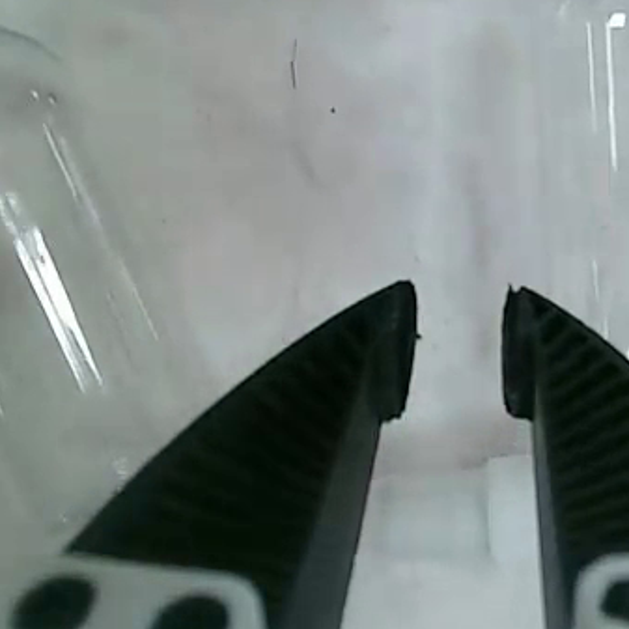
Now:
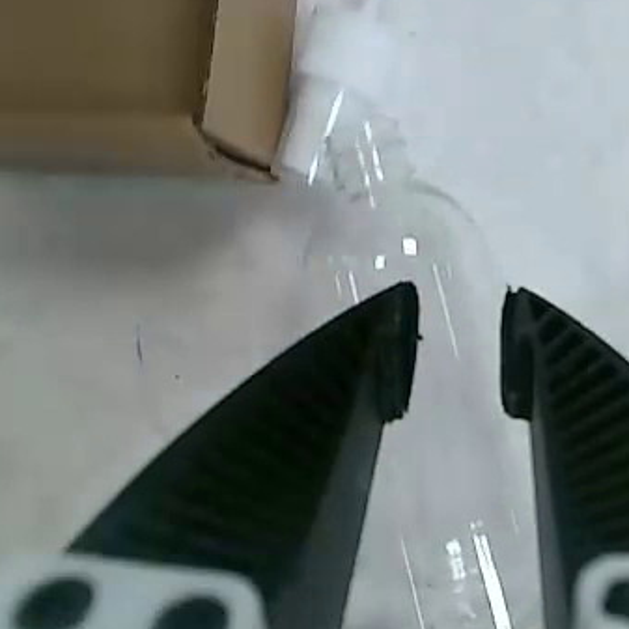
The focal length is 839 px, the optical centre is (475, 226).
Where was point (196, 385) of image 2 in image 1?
[355, 127]
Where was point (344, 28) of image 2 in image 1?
out of view
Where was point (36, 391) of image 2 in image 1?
[164, 97]
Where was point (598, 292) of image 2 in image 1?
out of view
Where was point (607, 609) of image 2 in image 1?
on the gripper
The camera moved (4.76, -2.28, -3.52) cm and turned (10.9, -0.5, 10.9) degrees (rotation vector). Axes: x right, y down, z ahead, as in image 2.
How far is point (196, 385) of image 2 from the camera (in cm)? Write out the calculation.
In image 1: (355, 127)
Lens distortion: small
Corrected for the turn = (355, 127) rotated by (-10.9, 0.5, -10.9) degrees = (361, 310)
Shift in x = 361 − 196 = 165 px
Pixels from centre = 361 − 475 = -114 px
Depth = (focal length × move right − pixels from centre × move ahead) ÷ shift = (839 × 4.76 − (-114) × (-3.52)) ÷ 165 = (3993.64 − 401.28) ÷ 165 = 3592.36 ÷ 165 = 21.8 cm
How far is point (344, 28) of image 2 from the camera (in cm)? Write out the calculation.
In image 1: out of view, so can't triangulate
Depth by eye ≈ 22.3 cm
